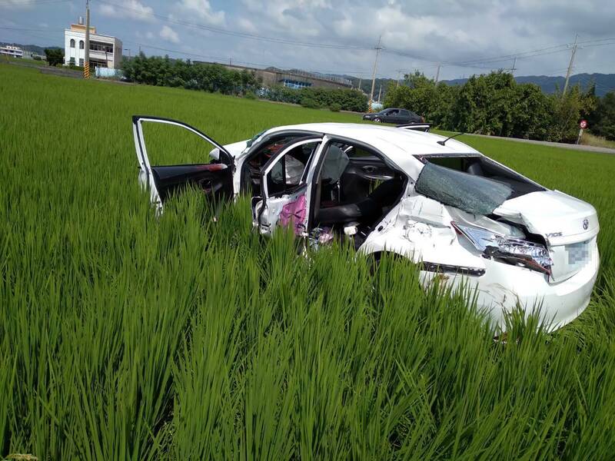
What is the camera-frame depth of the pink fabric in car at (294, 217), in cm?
368.8
